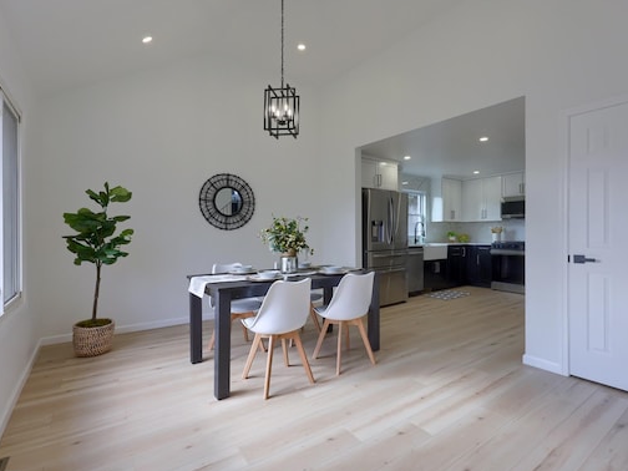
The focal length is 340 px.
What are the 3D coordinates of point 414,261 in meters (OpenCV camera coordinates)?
(1.77, 0.45, 5.83)

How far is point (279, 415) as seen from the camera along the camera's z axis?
2.17 metres

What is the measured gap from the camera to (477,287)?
6761mm

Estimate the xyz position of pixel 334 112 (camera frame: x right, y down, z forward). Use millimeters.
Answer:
(334, -1885, 5189)

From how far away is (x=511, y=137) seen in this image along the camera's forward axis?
14.1ft

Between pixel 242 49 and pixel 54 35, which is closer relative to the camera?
pixel 54 35

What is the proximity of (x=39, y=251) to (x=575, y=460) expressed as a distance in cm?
472

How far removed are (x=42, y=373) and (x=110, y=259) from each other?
104 cm

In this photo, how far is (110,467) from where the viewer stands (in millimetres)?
1737

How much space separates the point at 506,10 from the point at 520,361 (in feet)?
10.3

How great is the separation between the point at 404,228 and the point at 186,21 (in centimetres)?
394

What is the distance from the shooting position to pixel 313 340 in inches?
144

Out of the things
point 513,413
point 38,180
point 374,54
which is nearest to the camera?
point 513,413

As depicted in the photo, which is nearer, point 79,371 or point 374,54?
point 79,371

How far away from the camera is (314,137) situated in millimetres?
5445

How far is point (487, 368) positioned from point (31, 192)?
4646mm

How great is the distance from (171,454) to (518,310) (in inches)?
185

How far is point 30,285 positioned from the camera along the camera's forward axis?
3437 mm

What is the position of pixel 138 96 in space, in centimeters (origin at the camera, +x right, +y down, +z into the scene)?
(-207, -166, 416)

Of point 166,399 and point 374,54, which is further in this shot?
point 374,54

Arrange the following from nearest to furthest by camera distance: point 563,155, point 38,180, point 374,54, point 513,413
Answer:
point 513,413
point 563,155
point 38,180
point 374,54

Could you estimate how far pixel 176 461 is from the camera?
5.79 ft

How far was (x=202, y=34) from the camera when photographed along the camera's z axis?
12.9ft
